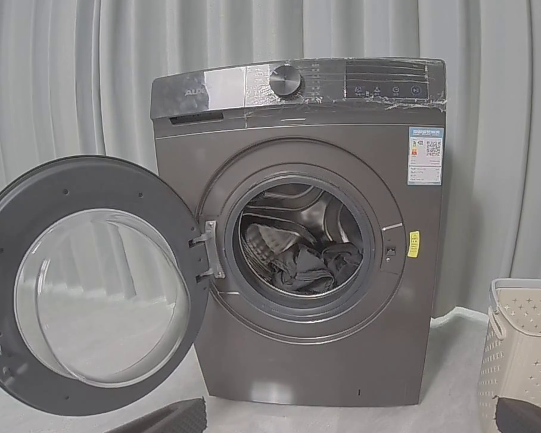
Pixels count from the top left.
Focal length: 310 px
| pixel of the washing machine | (307, 134) |
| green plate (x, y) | green plate not found |
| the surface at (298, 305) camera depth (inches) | 27.7 |
